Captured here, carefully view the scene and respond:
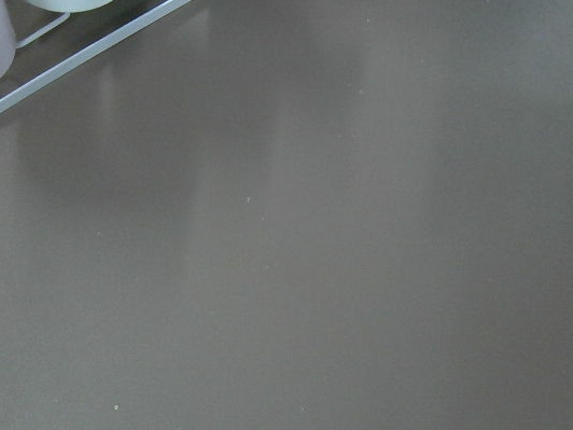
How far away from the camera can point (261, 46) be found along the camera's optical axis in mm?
346

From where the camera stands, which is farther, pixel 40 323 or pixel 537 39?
pixel 537 39

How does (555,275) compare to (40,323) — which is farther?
(555,275)

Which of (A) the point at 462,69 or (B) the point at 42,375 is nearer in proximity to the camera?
(B) the point at 42,375

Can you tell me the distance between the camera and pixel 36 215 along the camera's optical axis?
332mm

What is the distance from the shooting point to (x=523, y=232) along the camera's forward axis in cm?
35.8

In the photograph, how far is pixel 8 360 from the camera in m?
0.329

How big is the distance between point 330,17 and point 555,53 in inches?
6.61

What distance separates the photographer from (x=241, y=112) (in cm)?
34.4

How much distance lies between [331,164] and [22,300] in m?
0.224

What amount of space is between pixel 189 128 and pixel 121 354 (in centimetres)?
15.7

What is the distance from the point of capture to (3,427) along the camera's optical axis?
32.8 centimetres

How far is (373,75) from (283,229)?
0.410 ft

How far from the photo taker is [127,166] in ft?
1.107

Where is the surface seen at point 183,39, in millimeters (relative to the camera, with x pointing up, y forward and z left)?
(120, 342, 70)

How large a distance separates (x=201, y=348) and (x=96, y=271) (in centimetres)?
8.7

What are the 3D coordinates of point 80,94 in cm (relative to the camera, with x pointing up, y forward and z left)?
(8.1, 33.6, 13.8)

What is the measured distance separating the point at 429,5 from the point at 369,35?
1.93 inches

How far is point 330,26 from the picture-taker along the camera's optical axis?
13.78 inches

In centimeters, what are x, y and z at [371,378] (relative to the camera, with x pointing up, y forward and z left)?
(-11.3, 34.7, -5.8)

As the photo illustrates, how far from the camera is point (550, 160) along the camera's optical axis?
36.1cm
